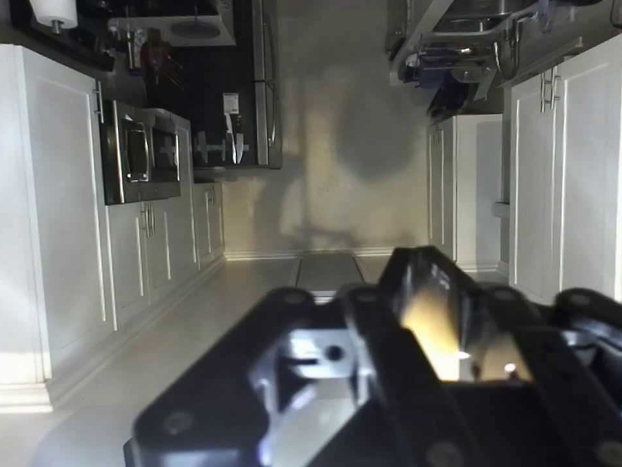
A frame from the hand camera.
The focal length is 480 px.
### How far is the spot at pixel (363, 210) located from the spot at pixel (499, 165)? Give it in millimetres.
They're about 1285 millimetres apart.

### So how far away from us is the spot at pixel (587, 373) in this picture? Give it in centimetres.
That's 8.9 centimetres.

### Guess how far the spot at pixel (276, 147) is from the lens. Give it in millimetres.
Depth: 3648 millimetres.

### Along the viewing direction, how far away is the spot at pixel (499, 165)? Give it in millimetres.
The camera is 3421 millimetres from the spot at pixel (499, 165).

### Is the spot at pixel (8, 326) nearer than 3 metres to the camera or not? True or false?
true

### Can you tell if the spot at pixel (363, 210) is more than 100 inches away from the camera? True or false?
true

